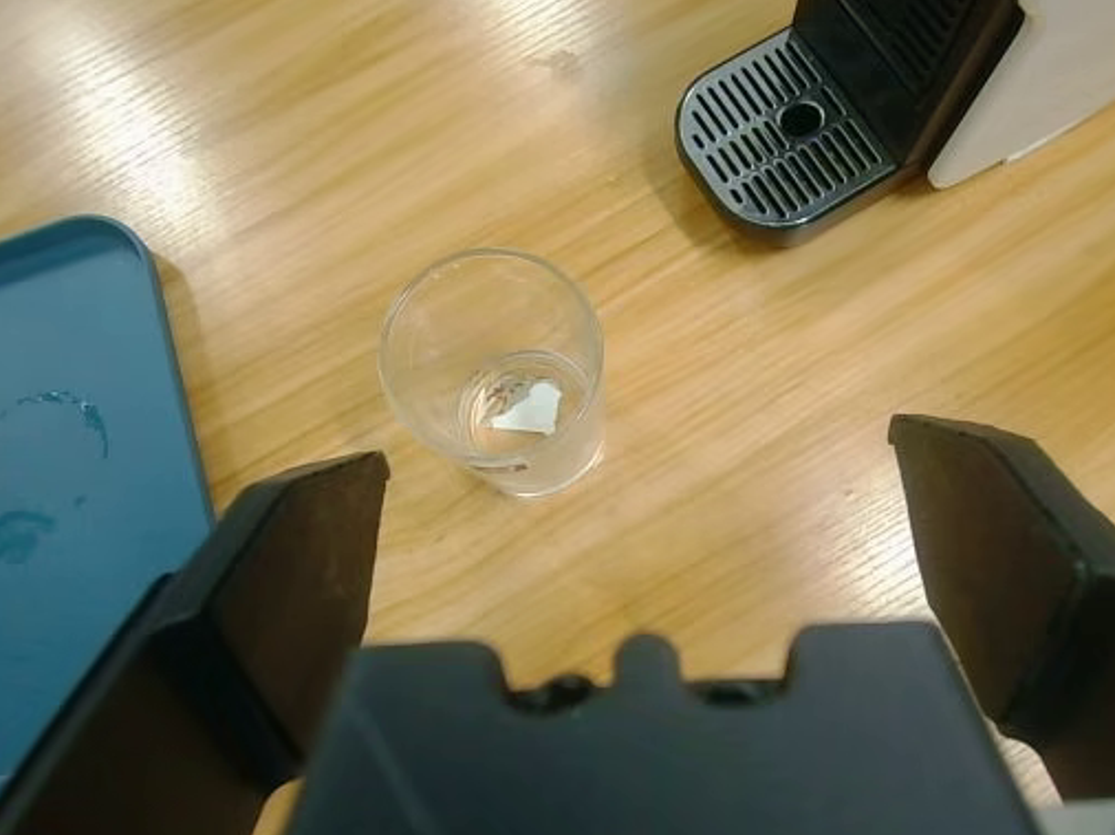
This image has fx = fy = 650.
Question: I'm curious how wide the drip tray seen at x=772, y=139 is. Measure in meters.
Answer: It measures about 0.073 meters.

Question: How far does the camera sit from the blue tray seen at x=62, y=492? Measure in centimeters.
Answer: 28.1 centimeters.

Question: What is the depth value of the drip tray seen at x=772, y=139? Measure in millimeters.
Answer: I'd estimate 284 millimeters.

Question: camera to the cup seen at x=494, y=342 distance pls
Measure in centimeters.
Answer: That's 29.5 centimeters.

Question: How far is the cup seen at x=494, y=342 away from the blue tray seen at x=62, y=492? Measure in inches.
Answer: Approximately 7.8 inches.

